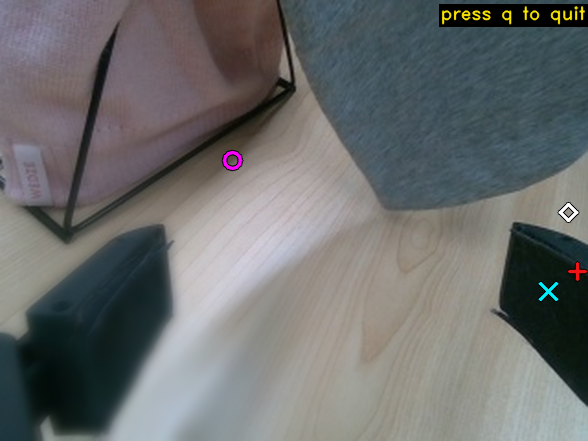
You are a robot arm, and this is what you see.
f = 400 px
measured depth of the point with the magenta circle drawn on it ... 24.1 centimetres
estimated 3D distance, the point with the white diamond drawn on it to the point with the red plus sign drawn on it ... 24.0 centimetres
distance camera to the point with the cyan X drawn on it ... 7.6 centimetres
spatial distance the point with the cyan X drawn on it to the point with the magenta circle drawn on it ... 19.2 centimetres
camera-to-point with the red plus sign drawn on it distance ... 7.0 centimetres
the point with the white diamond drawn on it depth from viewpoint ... 26.8 centimetres
